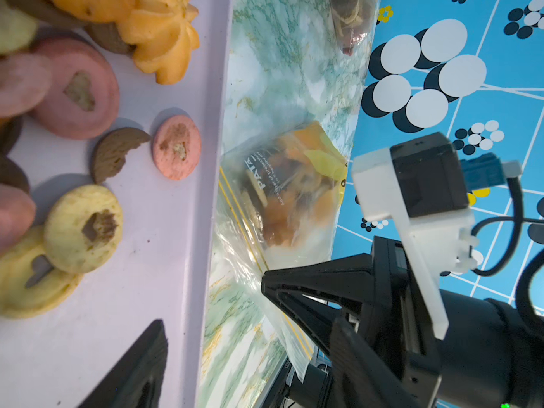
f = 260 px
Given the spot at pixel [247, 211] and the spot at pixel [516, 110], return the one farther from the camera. the spot at pixel [516, 110]
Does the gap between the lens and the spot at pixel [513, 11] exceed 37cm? yes
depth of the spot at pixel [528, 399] about 14.7cm
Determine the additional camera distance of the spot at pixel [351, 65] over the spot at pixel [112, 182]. about 35.5cm
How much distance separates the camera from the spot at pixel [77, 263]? about 9.0cm
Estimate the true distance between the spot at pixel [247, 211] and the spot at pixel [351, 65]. about 37.8cm
